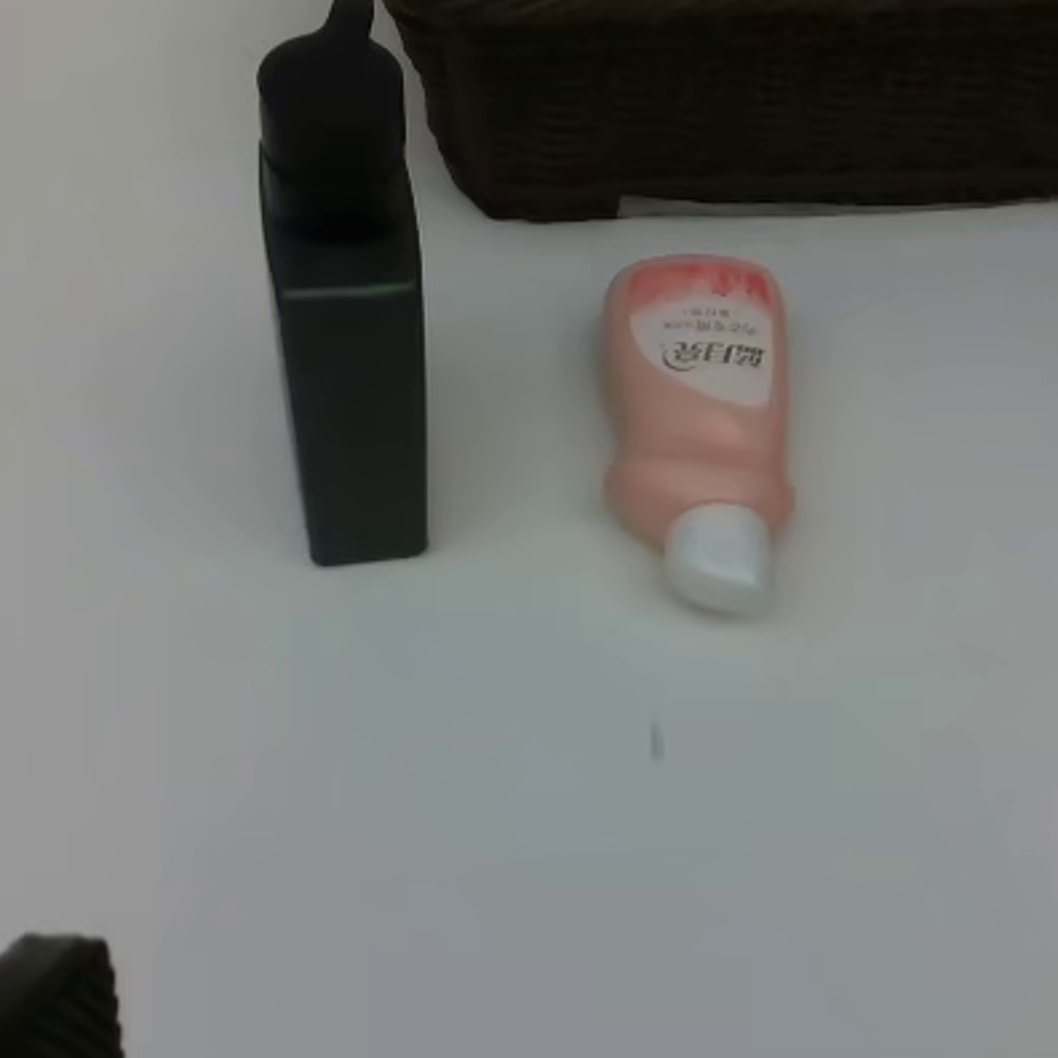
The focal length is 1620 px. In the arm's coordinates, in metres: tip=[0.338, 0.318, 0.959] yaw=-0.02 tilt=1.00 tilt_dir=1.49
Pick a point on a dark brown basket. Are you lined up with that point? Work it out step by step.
Dark brown basket: pixel (891, 65)
Going straight down, the gripper lands: below the image
Error right in the image: about 0.107 m
Error up in the image: about 0.355 m
Image right, in the arm's axes = (cos(yaw), sin(yaw)) = (cos(-0.02), sin(-0.02)) = (1.000, -0.020)
Image up, in the arm's axes = (-sin(yaw), cos(yaw)) = (0.020, 1.000)
Move = error right * image right + error up * image up = 0.107 * (1.000, -0.020) + 0.355 * (0.020, 1.000) = (0.114, 0.353) m
Goal = tip + move = (0.338, 0.318) + (0.114, 0.353) = (0.452, 0.671) m
Length of the move = sqrt(0.114^2 + 0.353^2) = 0.371 m
Lined up (within 0.02 m)? 0.371 >= 0.02, so no
